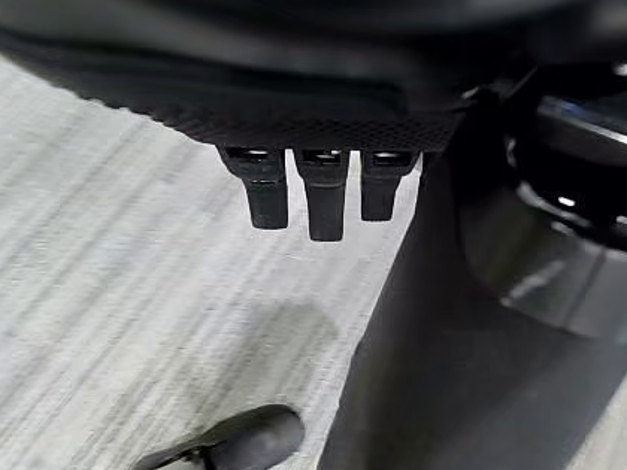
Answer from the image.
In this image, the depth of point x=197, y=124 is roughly 8 centimeters.
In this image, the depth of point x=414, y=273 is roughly 7 centimeters.
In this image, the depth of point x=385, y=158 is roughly 12 centimeters.
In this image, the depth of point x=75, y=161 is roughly 66 centimeters.
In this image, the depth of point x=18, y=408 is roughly 57 centimeters.
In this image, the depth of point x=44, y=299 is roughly 61 centimeters.
